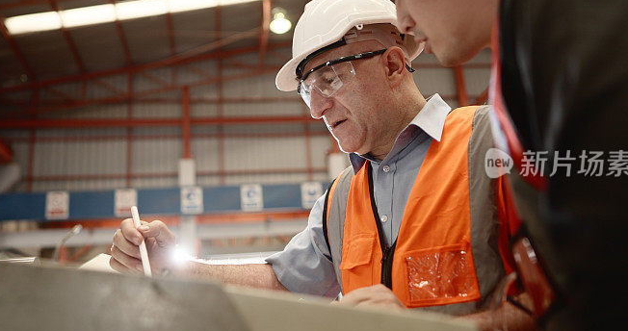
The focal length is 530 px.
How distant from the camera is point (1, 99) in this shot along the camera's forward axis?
1277 centimetres

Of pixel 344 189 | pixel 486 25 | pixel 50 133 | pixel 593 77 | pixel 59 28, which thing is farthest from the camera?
pixel 50 133

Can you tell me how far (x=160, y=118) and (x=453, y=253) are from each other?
12.3m

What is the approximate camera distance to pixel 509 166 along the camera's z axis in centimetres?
103

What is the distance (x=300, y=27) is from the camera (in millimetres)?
2149

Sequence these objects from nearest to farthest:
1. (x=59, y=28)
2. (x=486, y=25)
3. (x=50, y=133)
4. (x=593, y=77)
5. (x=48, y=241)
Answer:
1. (x=593, y=77)
2. (x=486, y=25)
3. (x=48, y=241)
4. (x=59, y=28)
5. (x=50, y=133)

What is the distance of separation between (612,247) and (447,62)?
0.58 meters

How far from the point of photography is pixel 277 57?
553 inches

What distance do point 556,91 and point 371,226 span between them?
112cm

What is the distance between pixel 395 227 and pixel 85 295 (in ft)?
3.90

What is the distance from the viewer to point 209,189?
31.1ft

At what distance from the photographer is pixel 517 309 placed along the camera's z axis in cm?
103

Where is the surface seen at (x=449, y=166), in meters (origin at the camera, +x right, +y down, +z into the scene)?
(0.40, 0.00, 1.57)

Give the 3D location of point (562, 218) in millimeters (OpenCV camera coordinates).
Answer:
(276, 59, 585)

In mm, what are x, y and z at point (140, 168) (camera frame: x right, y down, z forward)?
(-4179, 81, 12657)

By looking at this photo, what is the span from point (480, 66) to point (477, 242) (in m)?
13.5

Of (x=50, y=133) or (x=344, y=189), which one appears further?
(x=50, y=133)

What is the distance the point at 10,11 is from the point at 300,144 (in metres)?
6.83

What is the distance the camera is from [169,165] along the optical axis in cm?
1278

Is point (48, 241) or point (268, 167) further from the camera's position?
point (268, 167)

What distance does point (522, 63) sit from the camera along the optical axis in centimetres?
63

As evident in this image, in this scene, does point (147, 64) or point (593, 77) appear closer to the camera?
point (593, 77)

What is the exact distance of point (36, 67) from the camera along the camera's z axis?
1237 cm
